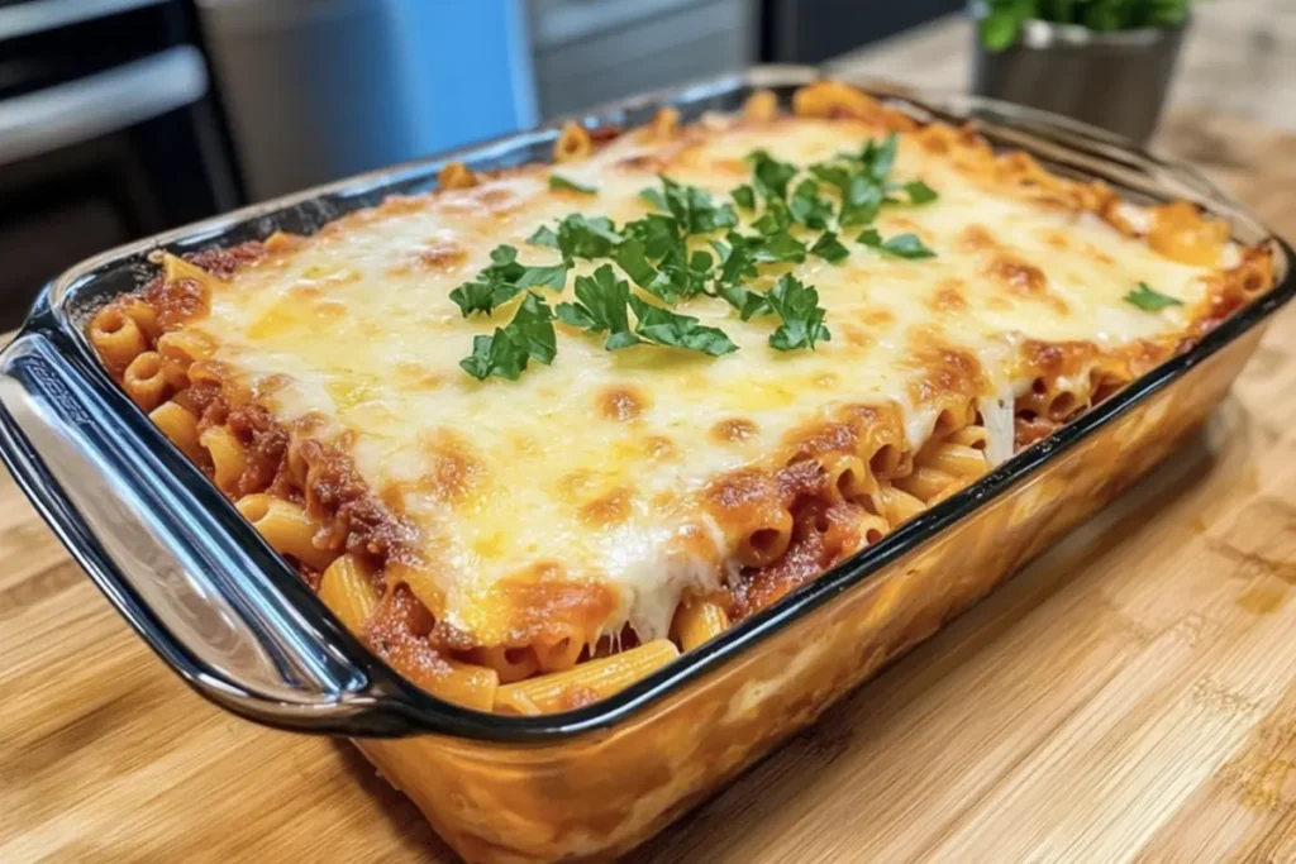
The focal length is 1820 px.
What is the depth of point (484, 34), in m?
0.918
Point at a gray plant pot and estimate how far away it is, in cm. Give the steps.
Location: (1086, 75)
Edge pixels: (975, 67), (1170, 80)
Span in the image = sqrt((1170 - 975)^2 + (80 - 67)^2) = 195 px
Actual span: about 7.8 cm
Distance from the camera = focal length * actual span / span in the image = 1820 * 7.8 / 195 = 72.8 cm
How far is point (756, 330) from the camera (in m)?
0.477
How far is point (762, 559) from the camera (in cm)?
43.1
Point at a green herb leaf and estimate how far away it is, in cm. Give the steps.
Location: (504, 282)
Edge pixels: (449, 299), (568, 263)
Span in the image = sqrt((568 - 449)^2 + (299 - 263)^2) = 124 px
Actual span: about 3.3 cm
Distance from the camera = focal length * actual span / span in the image = 1820 * 3.3 / 124 = 48.4 cm
